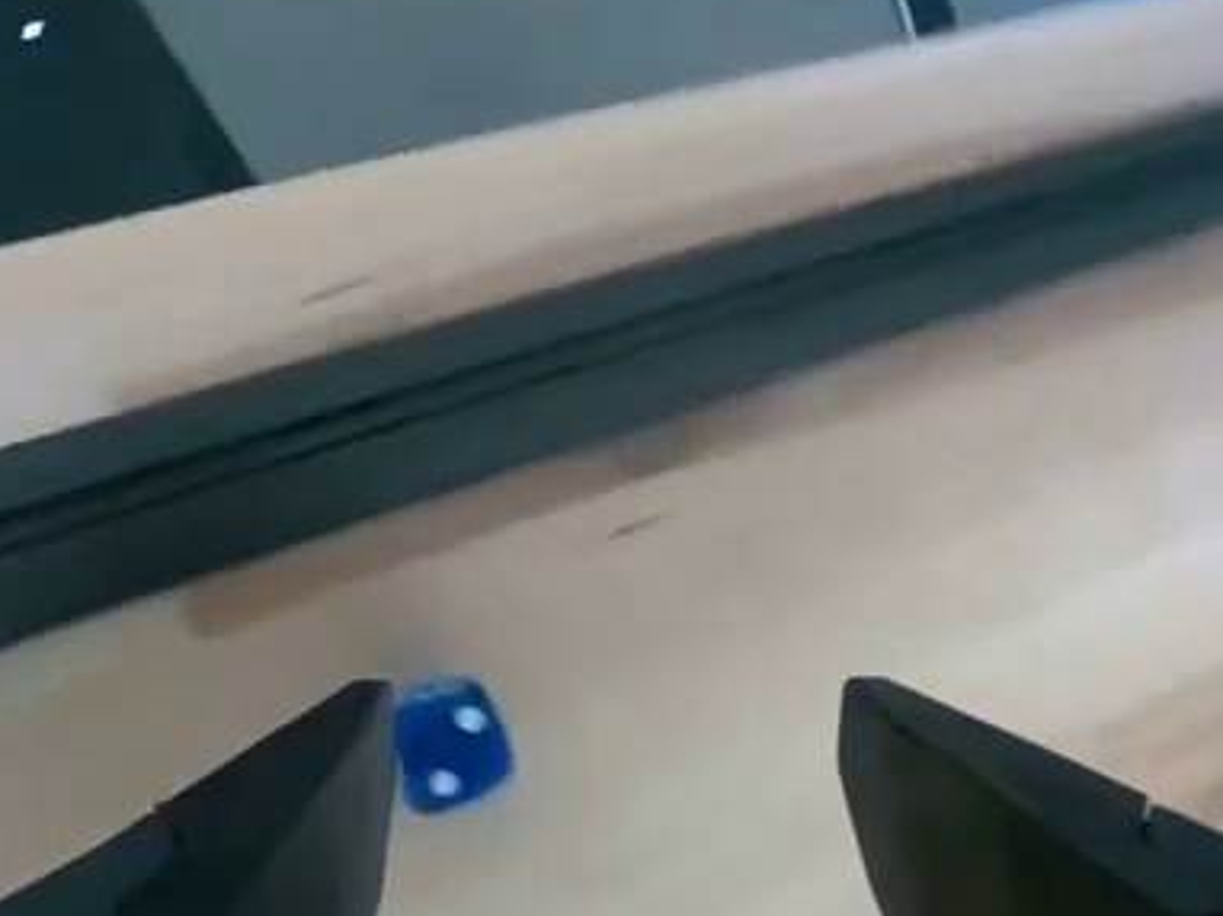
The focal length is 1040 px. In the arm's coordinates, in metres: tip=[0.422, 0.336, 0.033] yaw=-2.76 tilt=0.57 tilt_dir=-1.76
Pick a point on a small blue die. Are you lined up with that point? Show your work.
Small blue die: pixel (456, 760)
Spot straight below the gripper: (537, 711)
Offset right in the picture ~ -0.012 m
Offset up in the picture ~ -0.006 m
Picture right, in the arm's axes = (cos(yaw), sin(yaw)) = (cos(-2.76), sin(-2.76)) = (-0.928, -0.372)
Picture up, in the arm's axes = (-sin(yaw), cos(yaw)) = (0.372, -0.928)
Move = offset right * picture right + offset up * picture up = -0.012 * (-0.928, -0.372) + (-0.006) * (0.372, -0.928) = (0.009, 0.010) m
New position = tip + move = (0.422, 0.336) + (0.009, 0.010) = (0.431, 0.346) m
Length of the move = sqrt(0.009**2 + 0.010**2) = 0.013 m
Lined up (within 0.02 m)? 0.013 < 0.02, so yes
